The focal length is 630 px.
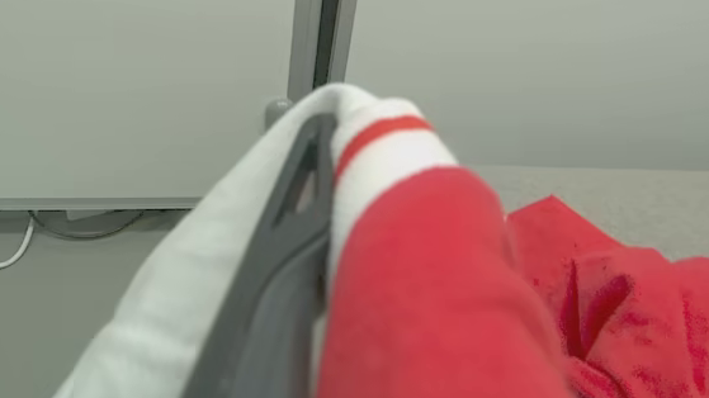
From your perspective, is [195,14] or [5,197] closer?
[195,14]

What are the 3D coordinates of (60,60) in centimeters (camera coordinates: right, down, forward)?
(-34.2, -16.0, 69.8)

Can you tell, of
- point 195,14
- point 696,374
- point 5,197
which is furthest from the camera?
point 5,197

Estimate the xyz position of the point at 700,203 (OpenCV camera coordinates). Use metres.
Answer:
(0.290, 0.004, 0.522)

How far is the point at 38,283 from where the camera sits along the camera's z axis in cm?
82.4

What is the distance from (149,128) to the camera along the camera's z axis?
0.779 m

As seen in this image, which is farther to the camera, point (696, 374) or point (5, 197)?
point (5, 197)

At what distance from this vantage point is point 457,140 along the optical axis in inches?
33.94

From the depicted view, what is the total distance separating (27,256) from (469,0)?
675 millimetres

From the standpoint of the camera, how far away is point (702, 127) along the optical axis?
2.975 feet

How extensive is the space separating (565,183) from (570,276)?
251 mm

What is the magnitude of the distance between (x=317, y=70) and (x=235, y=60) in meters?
0.104

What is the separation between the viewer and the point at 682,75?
2.744 feet

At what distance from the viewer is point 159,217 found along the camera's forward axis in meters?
0.936

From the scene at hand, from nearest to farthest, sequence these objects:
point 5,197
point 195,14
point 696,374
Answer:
point 696,374 < point 195,14 < point 5,197

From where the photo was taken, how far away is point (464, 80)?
2.623ft

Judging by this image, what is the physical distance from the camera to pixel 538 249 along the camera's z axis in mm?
368

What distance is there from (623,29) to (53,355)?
0.803 metres

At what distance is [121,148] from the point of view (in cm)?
79.3

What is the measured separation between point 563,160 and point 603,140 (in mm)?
63

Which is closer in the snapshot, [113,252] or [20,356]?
[20,356]

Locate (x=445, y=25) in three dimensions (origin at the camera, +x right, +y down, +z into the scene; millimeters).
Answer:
(112, -213, 741)

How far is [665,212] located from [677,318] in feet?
0.911
